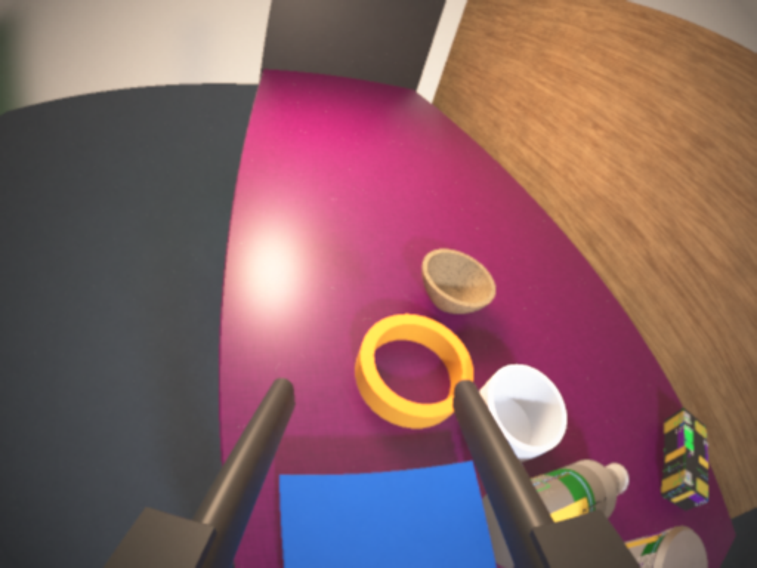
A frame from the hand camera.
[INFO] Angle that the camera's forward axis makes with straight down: 46 degrees
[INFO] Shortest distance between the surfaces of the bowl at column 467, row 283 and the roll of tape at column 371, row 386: 2.3cm
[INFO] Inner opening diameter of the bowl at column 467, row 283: 7.1cm
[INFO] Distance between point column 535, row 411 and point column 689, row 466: 22.9cm
